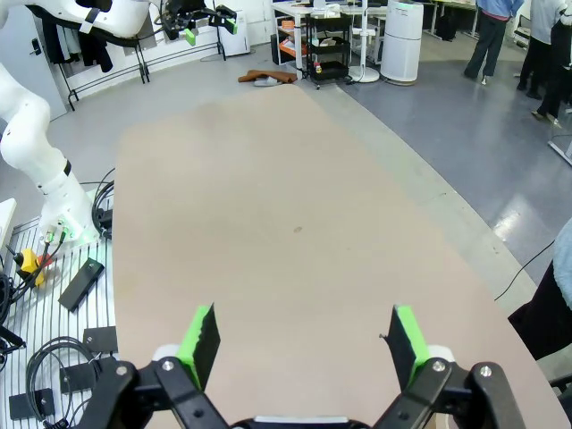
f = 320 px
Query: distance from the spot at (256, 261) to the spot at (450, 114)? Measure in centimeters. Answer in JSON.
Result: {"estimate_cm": 273.4}
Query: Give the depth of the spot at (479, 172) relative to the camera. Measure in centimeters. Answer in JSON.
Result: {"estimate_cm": 200.2}
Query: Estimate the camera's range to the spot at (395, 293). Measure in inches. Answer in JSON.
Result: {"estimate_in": 18.8}
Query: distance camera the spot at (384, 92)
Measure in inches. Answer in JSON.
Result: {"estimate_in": 110.6}
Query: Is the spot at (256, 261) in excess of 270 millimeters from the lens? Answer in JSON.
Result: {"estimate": true}
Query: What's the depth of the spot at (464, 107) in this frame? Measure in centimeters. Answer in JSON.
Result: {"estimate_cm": 263.8}
